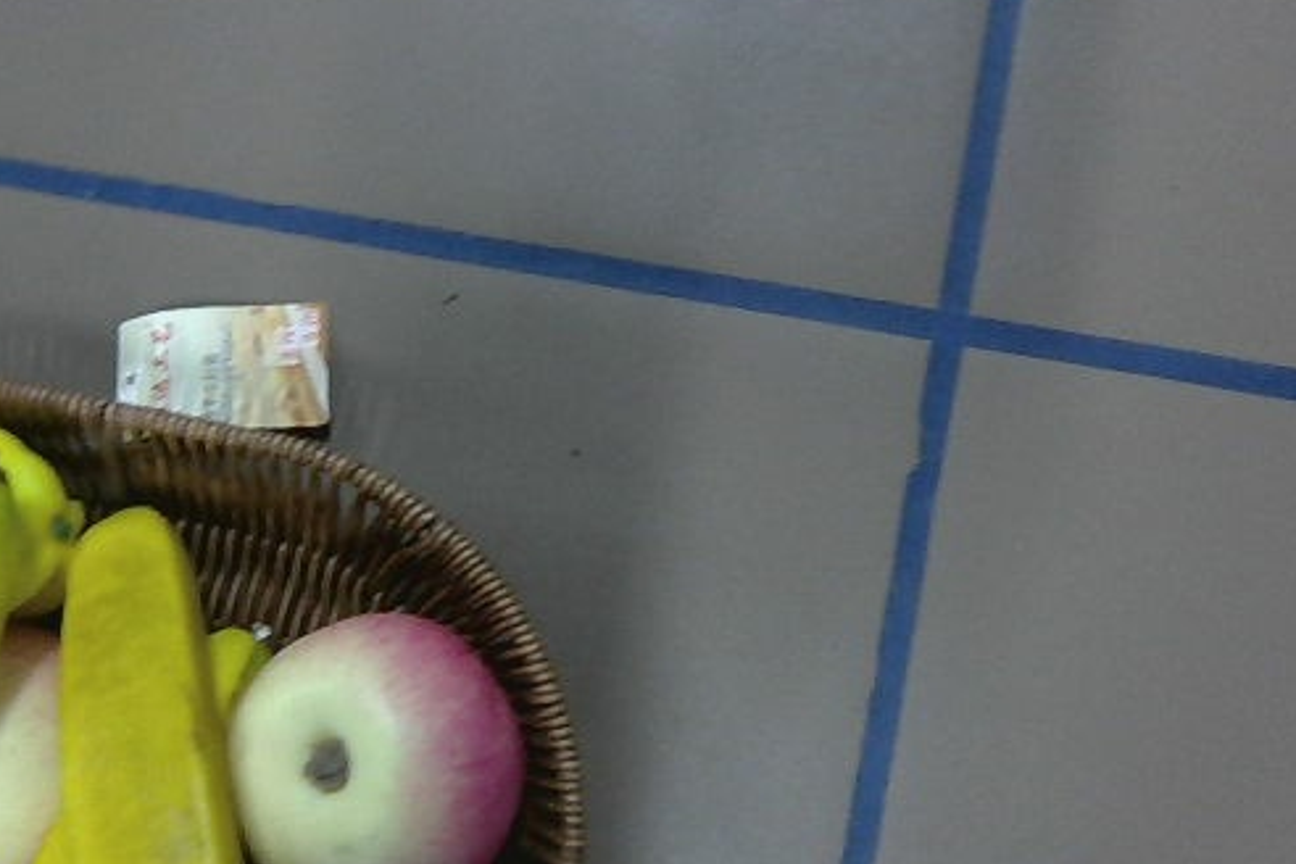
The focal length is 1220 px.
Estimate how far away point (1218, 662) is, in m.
0.369
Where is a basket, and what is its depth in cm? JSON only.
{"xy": [306, 541], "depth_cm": 38.4}
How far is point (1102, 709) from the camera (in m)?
0.372
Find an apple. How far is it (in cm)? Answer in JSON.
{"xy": [375, 752], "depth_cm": 31.0}
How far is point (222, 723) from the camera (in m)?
0.328
